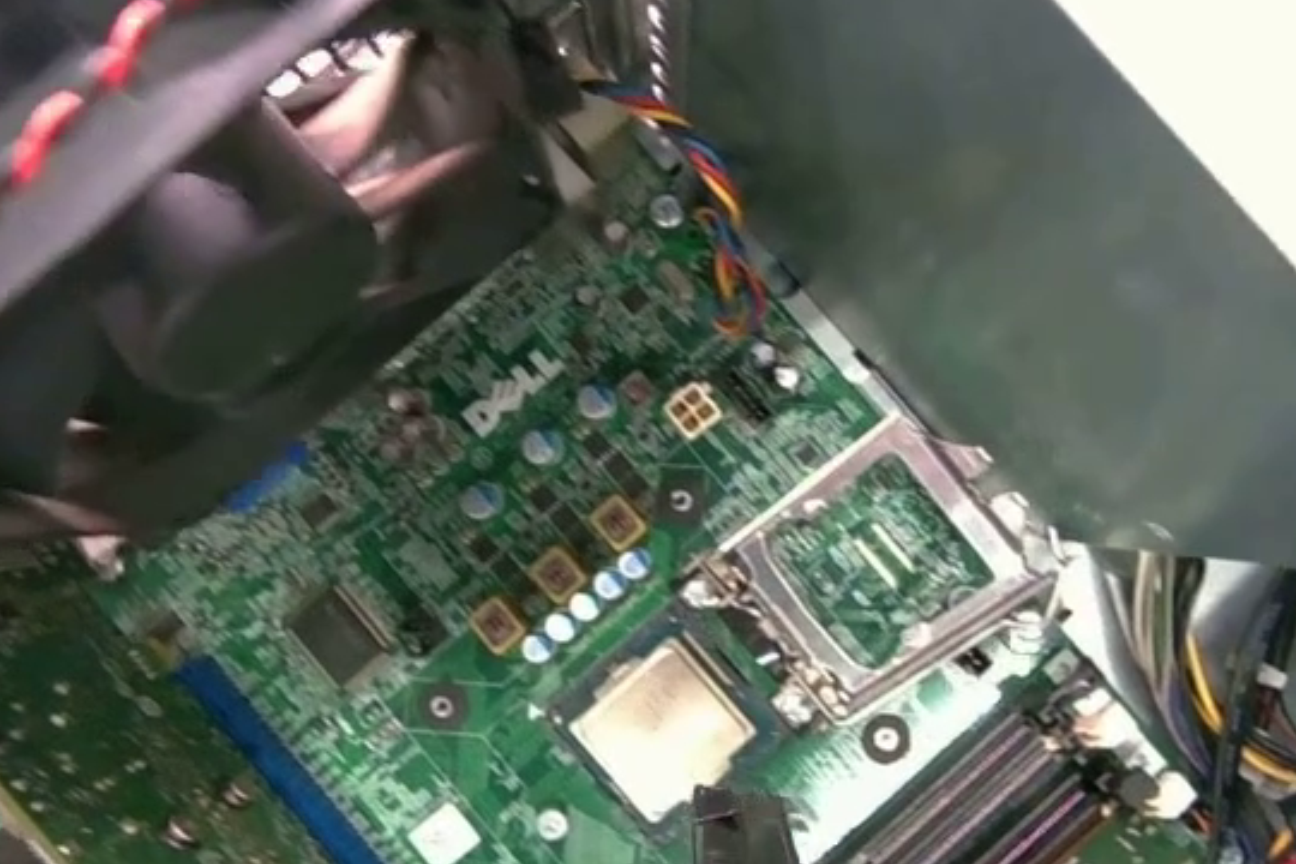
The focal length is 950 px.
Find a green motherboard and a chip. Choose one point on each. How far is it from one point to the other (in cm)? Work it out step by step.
Green motherboard: at (606, 536), depth ≈ 22.8 cm
Chip: at (334, 627), depth ≈ 22.6 cm
Gap across the image ≈ 6.8 cm
Depth gap = 22.8 - 22.6 = 0.2 cm
Straight-line distance = √(gap across the image² + depth gap²) = √(6.8² + 0.2²) = 6.8 cm
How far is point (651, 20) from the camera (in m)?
0.190
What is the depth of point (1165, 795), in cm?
21.0
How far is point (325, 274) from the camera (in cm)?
13.5
